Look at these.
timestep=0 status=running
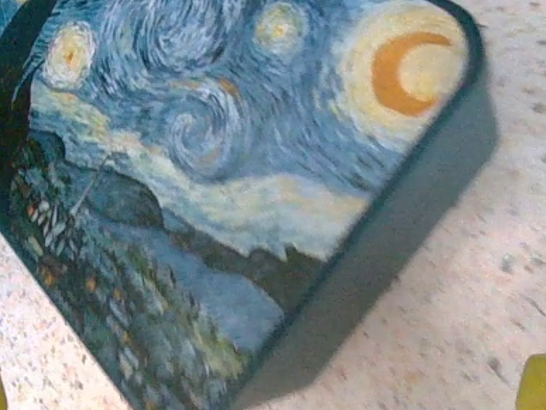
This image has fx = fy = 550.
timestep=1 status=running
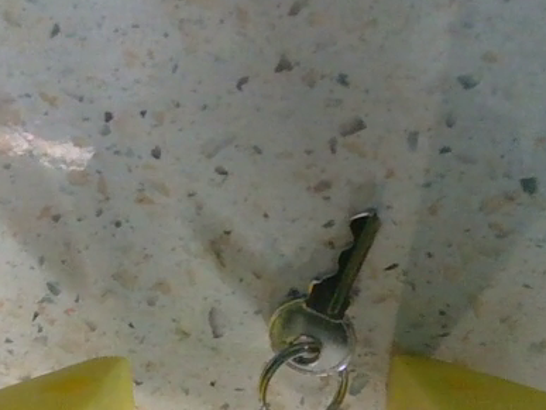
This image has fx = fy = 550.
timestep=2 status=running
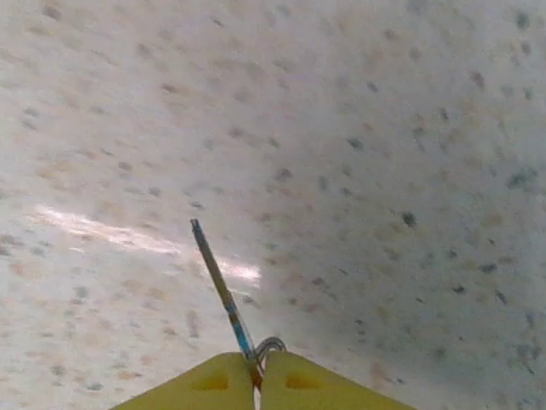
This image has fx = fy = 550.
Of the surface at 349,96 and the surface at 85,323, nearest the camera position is the surface at 349,96.
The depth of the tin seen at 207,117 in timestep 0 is 14.8 centimeters.
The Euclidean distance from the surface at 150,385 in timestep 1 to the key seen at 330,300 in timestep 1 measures 3.8 centimeters.
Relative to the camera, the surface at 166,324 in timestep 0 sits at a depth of 14.5 centimeters.
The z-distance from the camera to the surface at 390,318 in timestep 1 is 9.0 centimeters.
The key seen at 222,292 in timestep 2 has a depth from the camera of 12.0 centimeters.
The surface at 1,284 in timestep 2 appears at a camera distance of 13.3 centimeters.
